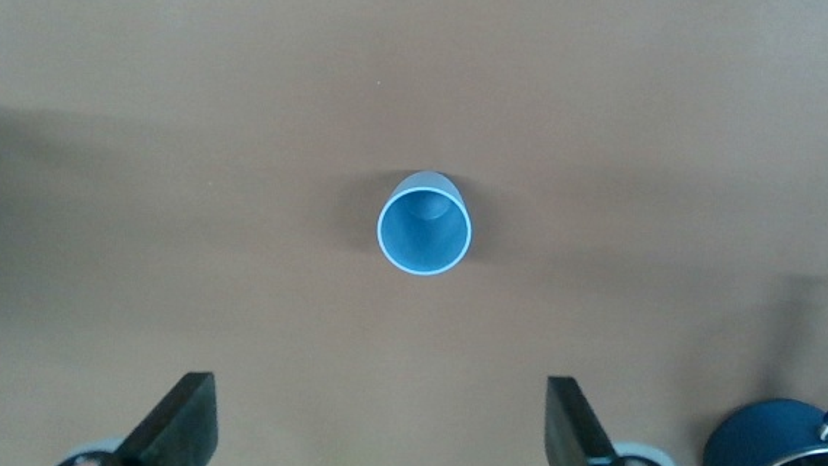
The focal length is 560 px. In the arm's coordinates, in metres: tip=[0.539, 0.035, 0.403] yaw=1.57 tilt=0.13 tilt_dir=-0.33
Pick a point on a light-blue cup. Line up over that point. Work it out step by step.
Light-blue cup: pixel (424, 222)
Going straight down, the gripper lands at: (425, 147)
Error right in the image: about -0.001 m
Error up in the image: about -0.074 m
Image right, in the arm's axes = (cos(yaw), sin(yaw)) = (cos(1.57), sin(1.57)) = (0.001, 1.000)
Image up, in the arm's axes = (-sin(yaw), cos(yaw)) = (-1.000, 0.001)
Move = error right * image right + error up * image up = -0.001 * (0.001, 1.000) + (-0.074) * (-1.000, 0.001) = (0.074, -0.001) m
New position = tip + move = (0.539, 0.035) + (0.074, -0.001) = (0.613, 0.034) m
Distance to move = sqrt(0.074^2 + (-0.001)^2) = 0.074 m
Lined up to begin with (within 0.02 m)? 0.074 >= 0.02, so no
